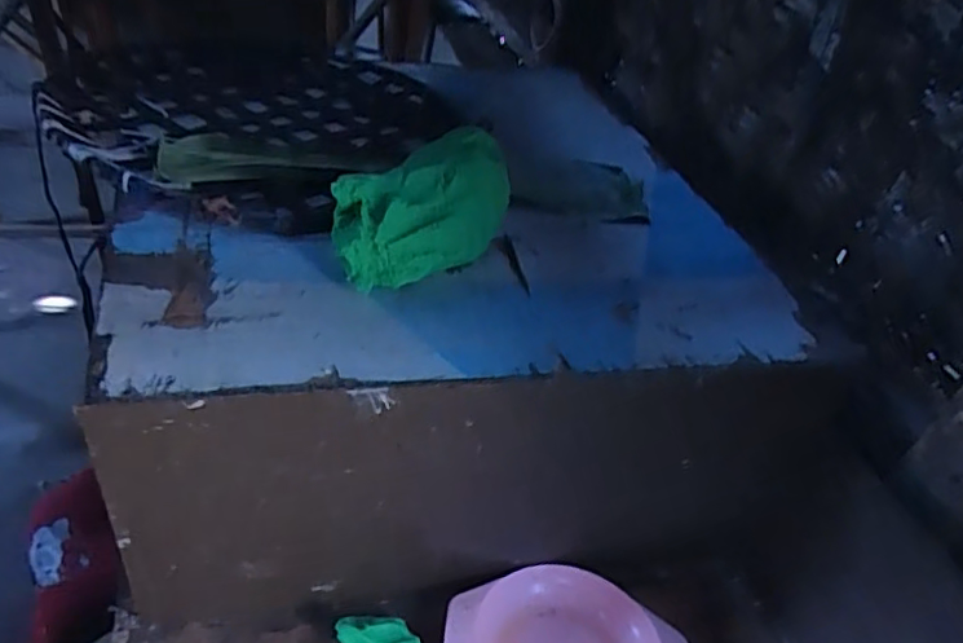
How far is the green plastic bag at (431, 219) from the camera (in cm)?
51.4
